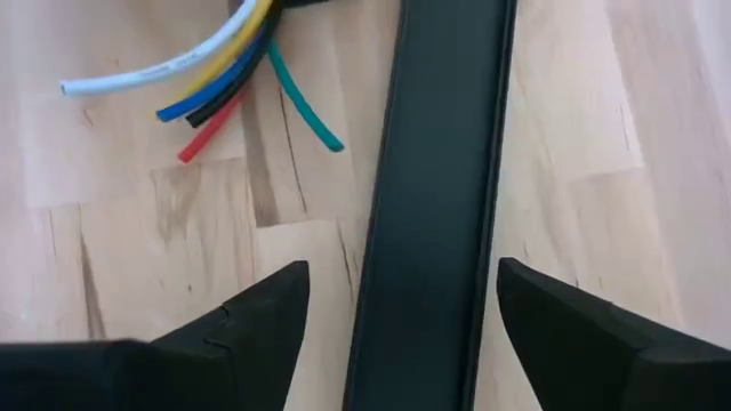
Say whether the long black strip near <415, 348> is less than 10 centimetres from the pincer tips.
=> yes
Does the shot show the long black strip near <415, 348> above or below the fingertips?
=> below
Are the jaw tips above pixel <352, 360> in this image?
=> yes
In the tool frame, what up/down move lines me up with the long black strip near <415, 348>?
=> 5.0 centimetres down
